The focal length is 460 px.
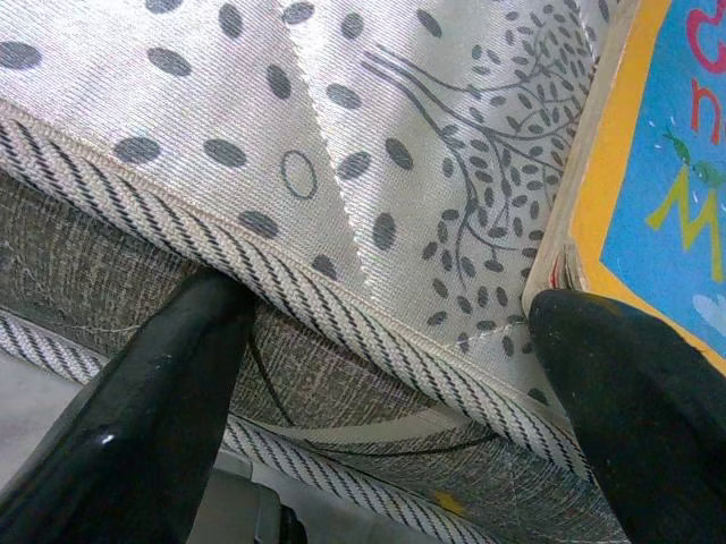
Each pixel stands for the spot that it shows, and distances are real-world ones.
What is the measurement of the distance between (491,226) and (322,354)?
0.055 metres

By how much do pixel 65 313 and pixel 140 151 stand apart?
45 mm

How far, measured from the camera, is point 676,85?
147mm

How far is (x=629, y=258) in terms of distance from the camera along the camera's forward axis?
12.6 cm

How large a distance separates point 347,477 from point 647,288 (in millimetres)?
97

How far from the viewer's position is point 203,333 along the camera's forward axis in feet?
0.230

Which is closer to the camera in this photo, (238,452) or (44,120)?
(44,120)

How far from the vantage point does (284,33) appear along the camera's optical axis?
0.100 metres

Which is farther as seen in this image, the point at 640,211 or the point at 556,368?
the point at 640,211

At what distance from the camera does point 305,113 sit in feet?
0.325

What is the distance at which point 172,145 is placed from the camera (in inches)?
3.30

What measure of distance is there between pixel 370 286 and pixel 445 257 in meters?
0.022

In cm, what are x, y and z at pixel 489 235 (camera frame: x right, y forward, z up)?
(3.2, 11.7, 0.9)

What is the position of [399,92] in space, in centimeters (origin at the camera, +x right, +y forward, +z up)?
(0.8, 10.9, 4.2)

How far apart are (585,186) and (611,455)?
7.9cm

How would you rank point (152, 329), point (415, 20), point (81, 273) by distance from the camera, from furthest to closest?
point (415, 20) → point (81, 273) → point (152, 329)

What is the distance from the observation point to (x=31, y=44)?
8.0 centimetres

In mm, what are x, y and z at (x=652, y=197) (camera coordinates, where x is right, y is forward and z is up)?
(83, 133, 21)

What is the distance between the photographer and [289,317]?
0.089 meters

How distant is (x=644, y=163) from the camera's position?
0.135 m

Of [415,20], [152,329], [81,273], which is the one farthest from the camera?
[415,20]

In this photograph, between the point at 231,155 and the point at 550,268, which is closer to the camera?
the point at 231,155
